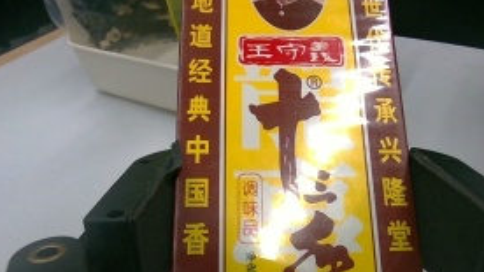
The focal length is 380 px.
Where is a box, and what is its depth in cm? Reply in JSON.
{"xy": [295, 234], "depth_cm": 8.2}
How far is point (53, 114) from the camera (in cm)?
33.3
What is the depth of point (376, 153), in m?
0.088
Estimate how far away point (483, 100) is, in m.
0.322
